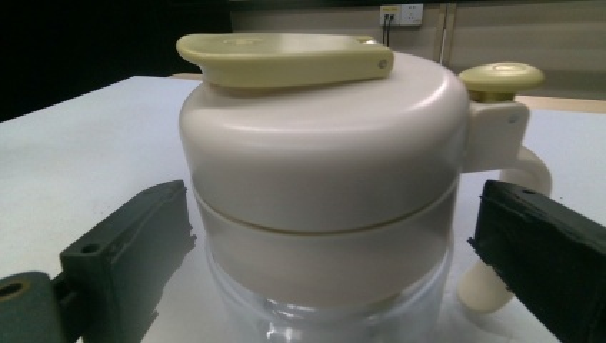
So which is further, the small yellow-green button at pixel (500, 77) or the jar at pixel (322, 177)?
The small yellow-green button.
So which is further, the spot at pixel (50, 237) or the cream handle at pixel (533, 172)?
The spot at pixel (50, 237).
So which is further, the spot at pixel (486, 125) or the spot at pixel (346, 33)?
The spot at pixel (346, 33).
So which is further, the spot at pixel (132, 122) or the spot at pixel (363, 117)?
The spot at pixel (132, 122).
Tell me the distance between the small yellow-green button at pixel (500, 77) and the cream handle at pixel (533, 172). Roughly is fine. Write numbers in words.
Twenty-eight millimetres.
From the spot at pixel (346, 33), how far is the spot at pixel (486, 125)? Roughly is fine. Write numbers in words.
One thousand four hundred forty-nine millimetres.
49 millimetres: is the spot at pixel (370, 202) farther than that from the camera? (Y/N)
Y.
